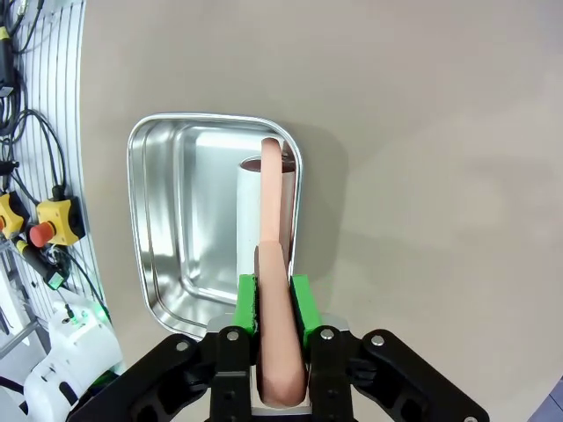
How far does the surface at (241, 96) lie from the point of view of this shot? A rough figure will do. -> 24cm
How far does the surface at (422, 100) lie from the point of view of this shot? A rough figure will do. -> 21cm
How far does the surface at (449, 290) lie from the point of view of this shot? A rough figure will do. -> 25cm
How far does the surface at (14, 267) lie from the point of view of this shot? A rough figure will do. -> 67cm
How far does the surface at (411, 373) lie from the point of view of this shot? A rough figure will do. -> 8cm
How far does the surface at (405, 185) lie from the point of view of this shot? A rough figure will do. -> 23cm
